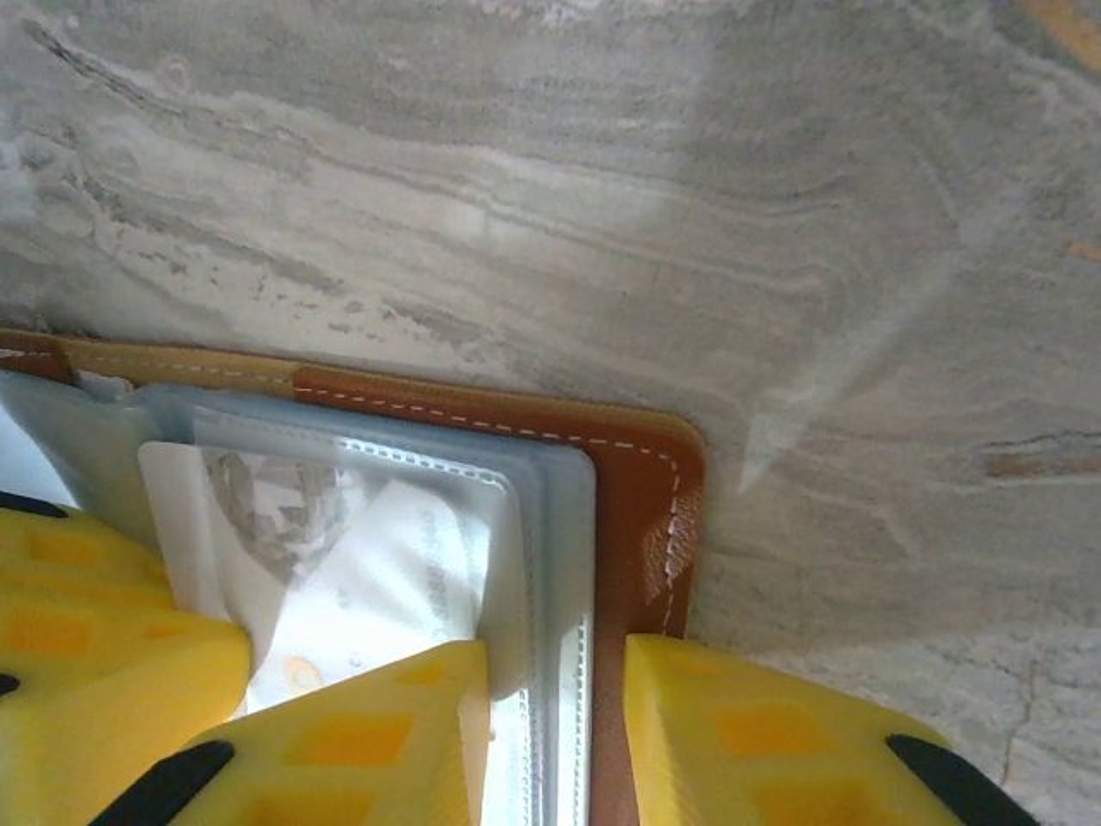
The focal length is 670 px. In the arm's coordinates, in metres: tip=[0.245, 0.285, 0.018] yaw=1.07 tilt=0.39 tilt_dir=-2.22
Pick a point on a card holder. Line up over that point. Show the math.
Card holder: pixel (644, 489)
Spot straight below the gripper: (560, 668)
Error right in the image ≈ 0.011 m
Error up in the image ≈ 0.029 m
Image right, in the arm's axes = (cos(yaw), sin(yaw)) = (cos(1.07), sin(1.07)) = (0.480, 0.877)
Image up, in the arm's axes = (-sin(yaw), cos(yaw)) = (-0.877, 0.480)
Move = error right × image right + error up × image up = 0.011 × (0.480, 0.877) + 0.029 × (-0.877, 0.480) = (-0.020, 0.024) m
Target = tip + move = (0.245, 0.285) + (-0.020, 0.024) = (0.225, 0.309) m
Distance to move = √((-0.020)² + 0.024²) = 0.031 m
Lined up before the move (within 0.02 m)? 0.031 ≥ 0.02, so no
